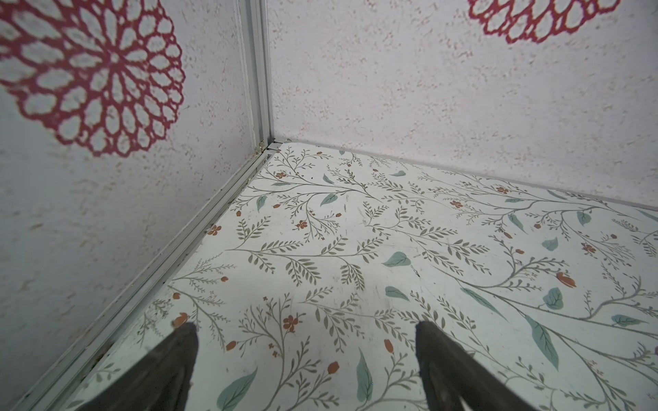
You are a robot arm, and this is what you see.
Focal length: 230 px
the surface at (256, 336) camera depth (cm):
20
the surface at (157, 131) camera depth (cm):
28
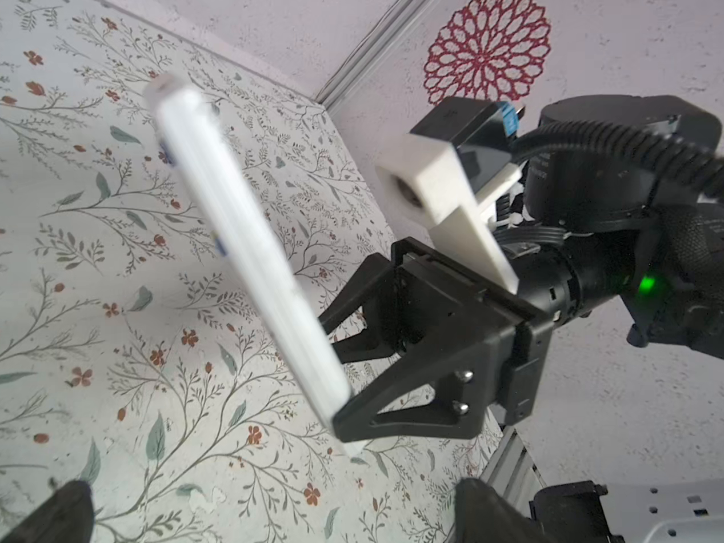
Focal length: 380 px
the surface at (54, 78) camera depth (cm):
32
the surface at (559, 412) camera depth (cm):
75
